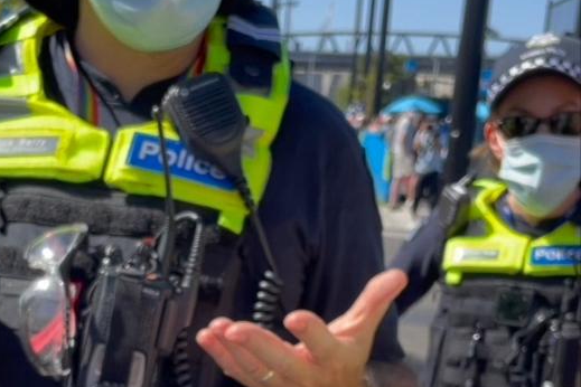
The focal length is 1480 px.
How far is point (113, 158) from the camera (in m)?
1.439
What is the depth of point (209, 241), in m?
1.398
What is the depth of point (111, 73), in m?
1.512
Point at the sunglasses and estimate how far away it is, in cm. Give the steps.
Position in the image: (52, 301)
Opposite edges: (45, 375), (57, 228)
Size in the image = √((57 - 45)² + (375 - 228)²) = 147 px
Physical size ≈ 13.9 cm
Depth = focal length × physical size / size in the image = 1480 × 13.9 / 147 = 139.9 cm
